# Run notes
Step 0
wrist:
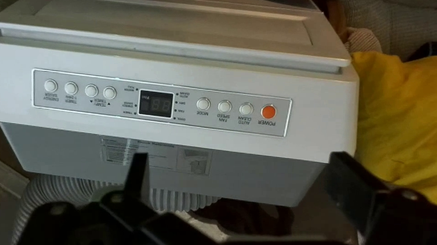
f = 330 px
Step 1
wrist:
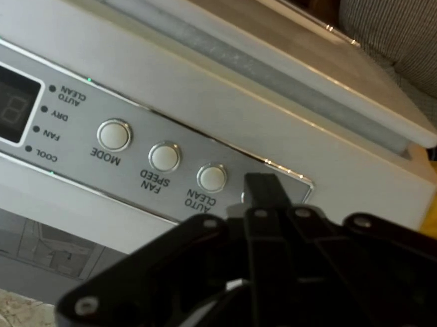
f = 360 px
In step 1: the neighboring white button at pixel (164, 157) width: 0.6 in.
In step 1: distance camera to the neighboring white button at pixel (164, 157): 6.8 in.
